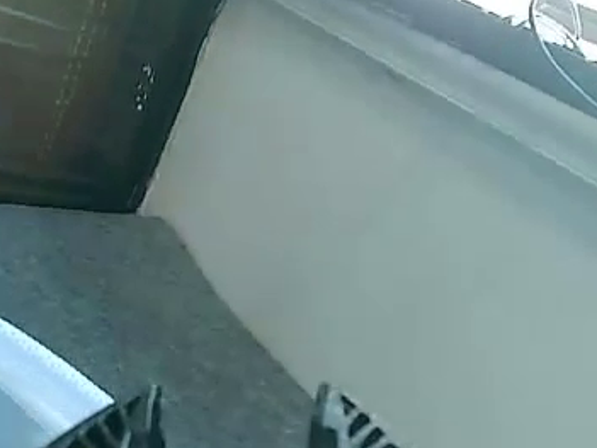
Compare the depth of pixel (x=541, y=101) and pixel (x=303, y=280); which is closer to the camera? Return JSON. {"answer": "pixel (x=541, y=101)"}
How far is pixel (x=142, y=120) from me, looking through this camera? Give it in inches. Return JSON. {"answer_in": 28.9}
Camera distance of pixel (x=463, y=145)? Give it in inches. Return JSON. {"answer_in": 20.4}
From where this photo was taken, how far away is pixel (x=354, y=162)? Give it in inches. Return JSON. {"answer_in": 23.0}
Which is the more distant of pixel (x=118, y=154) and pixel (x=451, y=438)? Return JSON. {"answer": "pixel (x=118, y=154)"}
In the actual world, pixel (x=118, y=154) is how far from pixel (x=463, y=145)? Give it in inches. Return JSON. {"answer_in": 14.2}
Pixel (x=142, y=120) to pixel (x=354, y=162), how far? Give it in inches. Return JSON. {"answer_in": 9.8}
